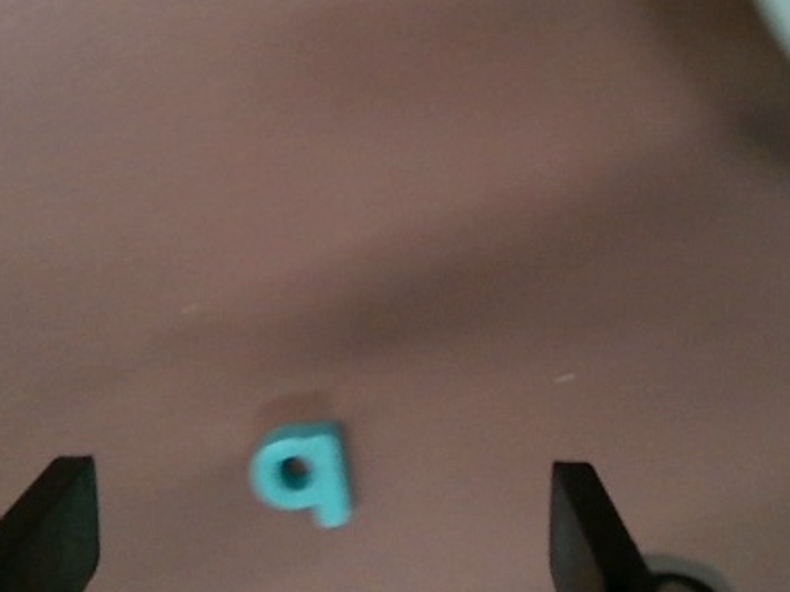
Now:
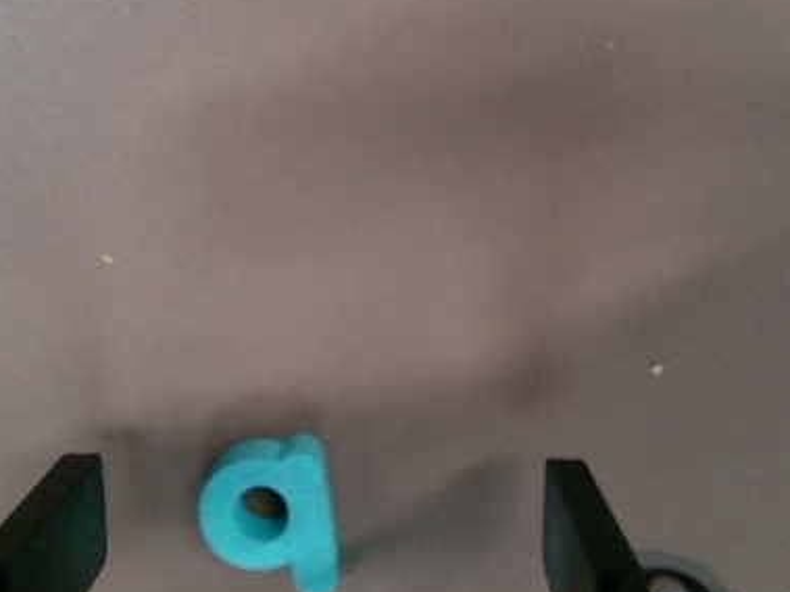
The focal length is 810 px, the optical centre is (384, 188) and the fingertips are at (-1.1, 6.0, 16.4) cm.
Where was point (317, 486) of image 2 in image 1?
[335, 454]
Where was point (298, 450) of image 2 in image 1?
[321, 432]
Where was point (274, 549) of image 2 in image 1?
[301, 496]
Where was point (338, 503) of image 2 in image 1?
[347, 463]
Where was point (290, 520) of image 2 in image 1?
[314, 477]
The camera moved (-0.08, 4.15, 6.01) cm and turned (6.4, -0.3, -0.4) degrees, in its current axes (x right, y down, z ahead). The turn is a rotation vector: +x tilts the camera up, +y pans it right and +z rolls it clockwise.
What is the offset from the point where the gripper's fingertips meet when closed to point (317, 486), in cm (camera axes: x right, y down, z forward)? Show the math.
Match in image 1: (335, 454)
Lens distortion: small
Without the rotation = (335, 454) rotated by (-6.4, 0.3, 0.4) degrees = (335, 558)
Shift in y = 558 - 486 = 72 px
Pixels from centre = 558 - 188 = 370 px
Depth = (focal length * move down - pixels from centre * move ahead) / shift = (810 * 4.15 - 370 * 6.01) / 72 = (3361.5 - 2223.7) / 72 = 1137.8 / 72 = 15.8 cm
Right of the camera = (x - centre x) * depth / focal length = (317 - 384) * 15.8 / 810 = -1.3 cm
Down from the camera = (y - centre y) * depth / focal length = (486 - 188) * 15.8 / 810 = 5.8 cm
From the fingertips = (right, down, depth) - fingertips = (-1.3, 5.8, 15.8) - (-1.1, 6.0, 16.4) = (-0.2, -0.2, -0.6) cm
Between the fingers? yes
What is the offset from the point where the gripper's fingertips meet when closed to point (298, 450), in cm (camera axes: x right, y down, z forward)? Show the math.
Match in image 1: (321, 432)
Lens distortion: small
Without the rotation = (321, 432) rotated by (-6.4, 0.3, 0.4) degrees = (321, 534)
Shift in y = 534 - 450 = 84 px
Pixels from centre = 534 - 188 = 346 px
Depth = (focal length * move down - pixels from centre * move ahead) / shift = (810 * 4.15 - 346 * 6.01) / 84 = (3361.5 - 2079.46) / 84 = 1282.04 / 84 = 15.3 cm
Right of the camera = (x - centre x) * depth / focal length = (298 - 384) * 15.3 / 810 = -1.6 cm
Down from the camera = (y - centre y) * depth / focal length = (450 - 188) * 15.3 / 810 = 4.9 cm
From the fingertips = (right, down, depth) - fingertips = (-1.6, 4.9, 15.3) - (-1.1, 6.0, 16.4) = (-0.5, -1.1, -1.1) cm
Between the fingers? maybe
